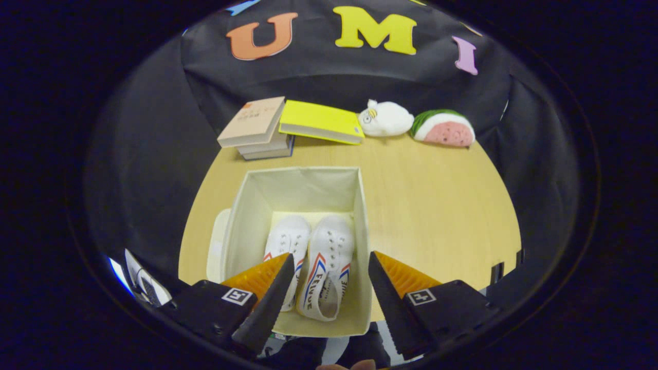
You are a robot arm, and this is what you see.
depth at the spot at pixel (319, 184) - 282 mm
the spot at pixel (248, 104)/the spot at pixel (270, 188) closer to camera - the spot at pixel (270, 188)
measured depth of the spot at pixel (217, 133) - 695 mm
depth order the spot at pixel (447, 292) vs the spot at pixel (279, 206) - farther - the spot at pixel (279, 206)
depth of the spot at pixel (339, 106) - 643 mm
